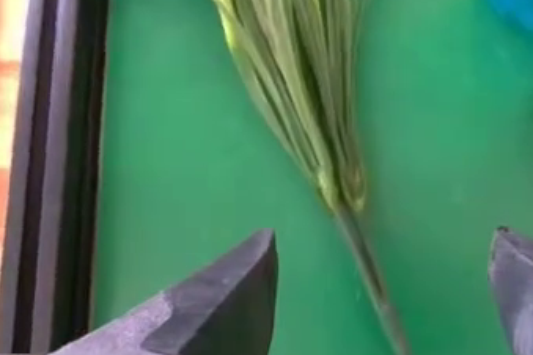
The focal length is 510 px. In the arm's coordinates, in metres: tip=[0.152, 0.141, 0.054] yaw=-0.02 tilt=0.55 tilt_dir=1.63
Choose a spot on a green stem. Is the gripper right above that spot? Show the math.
Green stem: pixel (348, 220)
Spot straight below the gripper: (380, 257)
Offset right in the image ≈ -0.011 m
Offset up in the image ≈ 0.013 m
Image right, in the arm's axes = (cos(yaw), sin(yaw)) = (cos(-0.02), sin(-0.02)) = (1.000, -0.020)
Image up, in the arm's axes = (-sin(yaw), cos(yaw)) = (0.020, 1.000)
Move = offset right × image right + offset up × image up = -0.011 × (1.000, -0.020) + 0.013 × (0.020, 1.000) = (-0.011, 0.013) m
New position = tip + move = (0.152, 0.141) + (-0.011, 0.013) = (0.141, 0.154) m
Length of the move = √((-0.011)² + 0.013²) = 0.017 m
Lined up (within 0.02 m)? 0.017 < 0.02, so yes
